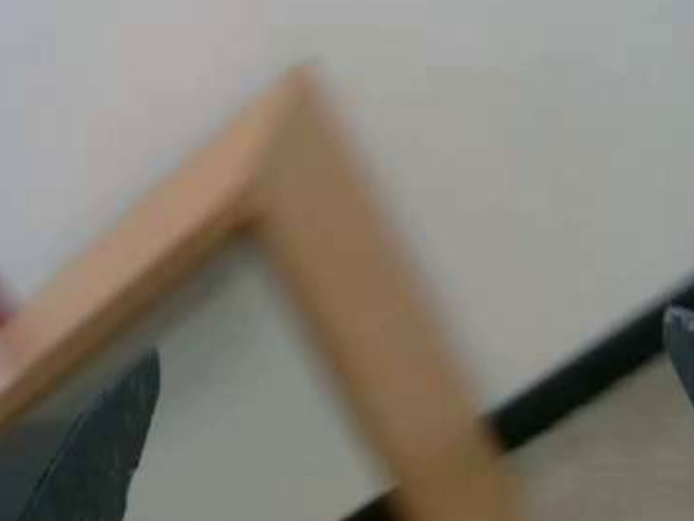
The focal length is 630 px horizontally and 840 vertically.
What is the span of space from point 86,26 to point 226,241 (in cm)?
43.1

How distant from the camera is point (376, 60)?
68.3cm

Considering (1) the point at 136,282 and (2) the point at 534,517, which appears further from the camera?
(2) the point at 534,517

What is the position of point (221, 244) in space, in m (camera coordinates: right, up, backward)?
(-0.067, 0.007, -0.338)

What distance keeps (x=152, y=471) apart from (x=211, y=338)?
8.6 centimetres

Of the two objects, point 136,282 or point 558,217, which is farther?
point 558,217

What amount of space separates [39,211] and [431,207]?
0.453 m

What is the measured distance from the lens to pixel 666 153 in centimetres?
71.7

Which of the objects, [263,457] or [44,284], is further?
[44,284]

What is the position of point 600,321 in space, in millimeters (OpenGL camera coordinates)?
(321, -57, -774)

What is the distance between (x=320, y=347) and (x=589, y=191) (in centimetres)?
47.8

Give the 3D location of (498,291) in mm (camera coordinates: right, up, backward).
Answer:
(186, -28, -760)

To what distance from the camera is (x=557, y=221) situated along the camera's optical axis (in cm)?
73.7

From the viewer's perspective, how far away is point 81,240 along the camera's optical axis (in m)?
0.732

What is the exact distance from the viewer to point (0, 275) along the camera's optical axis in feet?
2.451

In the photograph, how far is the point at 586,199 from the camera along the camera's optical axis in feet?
2.395

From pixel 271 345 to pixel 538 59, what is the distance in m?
0.454

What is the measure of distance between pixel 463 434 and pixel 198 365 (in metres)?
0.341

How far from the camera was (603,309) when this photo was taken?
30.37 inches

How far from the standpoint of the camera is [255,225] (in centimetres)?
34.4

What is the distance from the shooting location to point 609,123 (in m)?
0.706
